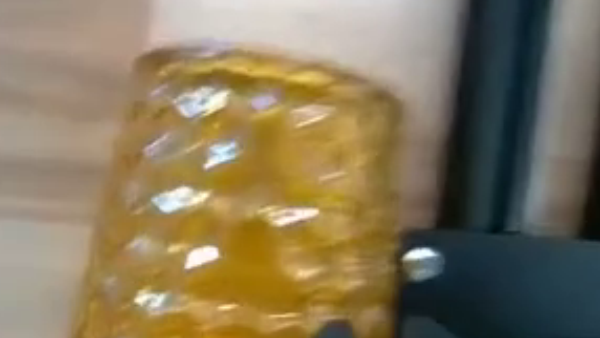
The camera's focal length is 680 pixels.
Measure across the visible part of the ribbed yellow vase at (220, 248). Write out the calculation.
Physical span: about 6.3 cm
Endpoints: (92, 241), (394, 258)
Span in pixels = sqrt((394 - 92)^2 + (258 - 241)^2) = 302 px
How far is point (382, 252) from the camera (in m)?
0.14
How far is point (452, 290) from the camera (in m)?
0.18
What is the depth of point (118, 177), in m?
0.14
